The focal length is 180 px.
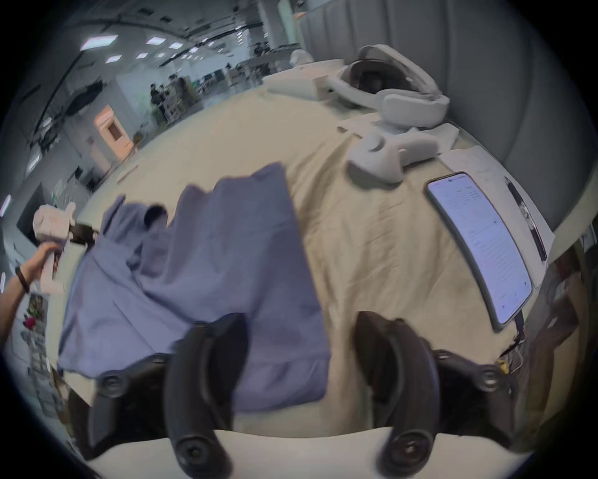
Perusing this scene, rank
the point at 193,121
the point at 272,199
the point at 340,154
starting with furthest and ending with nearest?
the point at 193,121 → the point at 340,154 → the point at 272,199

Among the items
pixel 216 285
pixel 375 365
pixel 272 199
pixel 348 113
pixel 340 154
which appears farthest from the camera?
pixel 348 113

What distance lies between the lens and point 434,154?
169 mm

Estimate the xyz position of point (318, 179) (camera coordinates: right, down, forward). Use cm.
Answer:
(2.0, -6.2, 17.5)

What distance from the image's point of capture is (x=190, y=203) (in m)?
0.186

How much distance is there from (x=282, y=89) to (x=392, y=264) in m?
0.542

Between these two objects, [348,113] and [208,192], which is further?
[348,113]

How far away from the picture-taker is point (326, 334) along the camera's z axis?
0.103 meters

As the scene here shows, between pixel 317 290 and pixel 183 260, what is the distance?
0.415 feet

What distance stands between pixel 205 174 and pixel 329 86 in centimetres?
34.3

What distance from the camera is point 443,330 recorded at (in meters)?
0.087

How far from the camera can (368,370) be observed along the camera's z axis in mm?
78

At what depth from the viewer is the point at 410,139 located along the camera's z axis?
6.27 inches

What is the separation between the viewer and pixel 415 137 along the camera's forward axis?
15.9 cm

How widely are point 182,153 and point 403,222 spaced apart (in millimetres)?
439

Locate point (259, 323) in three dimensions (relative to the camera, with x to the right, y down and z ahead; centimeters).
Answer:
(-2.7, 5.6, 10.9)

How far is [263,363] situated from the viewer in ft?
0.316

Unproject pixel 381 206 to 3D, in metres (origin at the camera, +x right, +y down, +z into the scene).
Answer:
(0.075, -0.031, 0.150)

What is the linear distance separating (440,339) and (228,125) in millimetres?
496

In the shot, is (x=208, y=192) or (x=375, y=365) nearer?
(x=375, y=365)

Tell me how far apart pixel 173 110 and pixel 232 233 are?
6.231 m

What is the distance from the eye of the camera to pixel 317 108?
0.292 m

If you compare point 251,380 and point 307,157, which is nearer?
point 251,380
